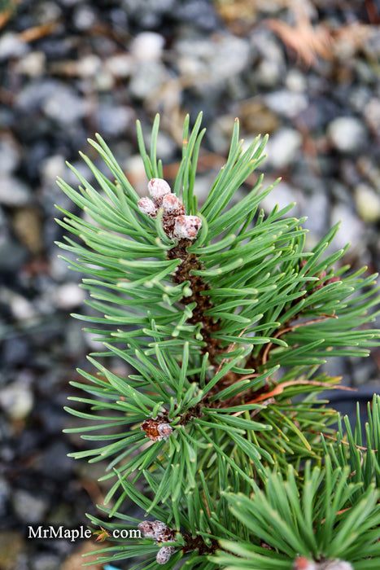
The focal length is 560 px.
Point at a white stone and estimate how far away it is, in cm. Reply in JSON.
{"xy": [286, 103], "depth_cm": 22.1}
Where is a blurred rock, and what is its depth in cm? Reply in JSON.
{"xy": [347, 227], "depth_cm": 21.8}
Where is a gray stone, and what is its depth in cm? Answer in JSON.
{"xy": [212, 57], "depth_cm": 22.0}
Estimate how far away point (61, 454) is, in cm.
19.1
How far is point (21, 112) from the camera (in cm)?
21.4
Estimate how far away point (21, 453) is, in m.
0.193
